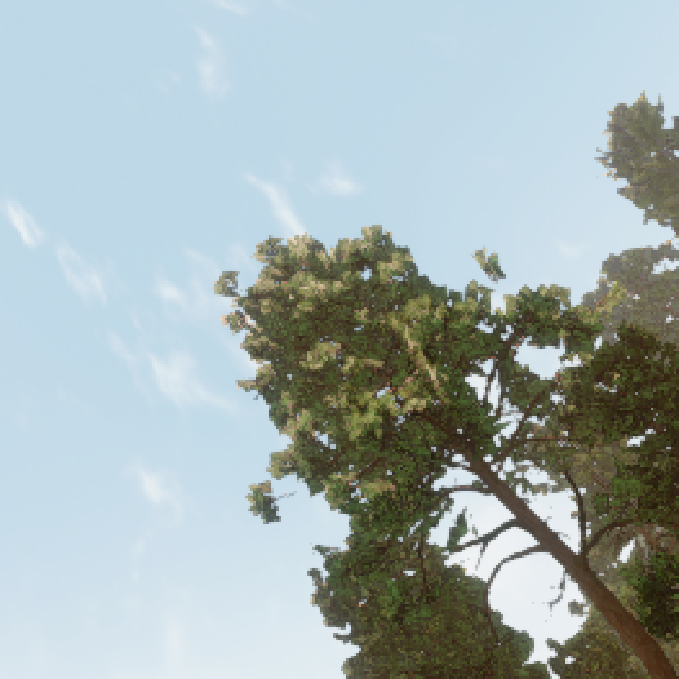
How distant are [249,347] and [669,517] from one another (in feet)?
86.3

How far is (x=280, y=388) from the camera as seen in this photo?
50122 mm

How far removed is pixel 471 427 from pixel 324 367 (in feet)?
33.7

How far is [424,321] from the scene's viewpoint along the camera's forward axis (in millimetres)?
40264

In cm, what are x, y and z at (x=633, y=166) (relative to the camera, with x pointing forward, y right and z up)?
(8158, 2574, 1438)

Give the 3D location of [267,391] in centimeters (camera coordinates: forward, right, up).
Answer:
(4982, -451, -339)

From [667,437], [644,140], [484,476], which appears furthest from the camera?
[644,140]

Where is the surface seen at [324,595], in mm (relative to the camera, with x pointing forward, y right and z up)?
(53194, -1094, -17207)

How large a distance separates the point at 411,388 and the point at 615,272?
53152mm

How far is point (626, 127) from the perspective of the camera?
8645 centimetres

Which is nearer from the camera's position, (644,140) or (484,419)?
(484,419)

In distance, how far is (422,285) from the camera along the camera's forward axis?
45.4 m

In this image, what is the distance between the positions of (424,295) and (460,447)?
315 inches

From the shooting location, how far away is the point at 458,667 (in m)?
43.3

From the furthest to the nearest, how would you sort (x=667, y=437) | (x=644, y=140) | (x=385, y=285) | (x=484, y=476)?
(x=644, y=140) > (x=385, y=285) > (x=484, y=476) > (x=667, y=437)

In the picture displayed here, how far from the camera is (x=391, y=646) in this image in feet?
146

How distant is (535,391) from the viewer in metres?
45.0

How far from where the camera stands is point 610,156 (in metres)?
87.7

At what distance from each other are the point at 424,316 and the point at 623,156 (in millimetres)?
55137

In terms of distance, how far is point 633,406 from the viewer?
1433 inches

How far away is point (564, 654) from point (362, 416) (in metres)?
19.8

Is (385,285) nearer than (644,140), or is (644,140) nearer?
(385,285)
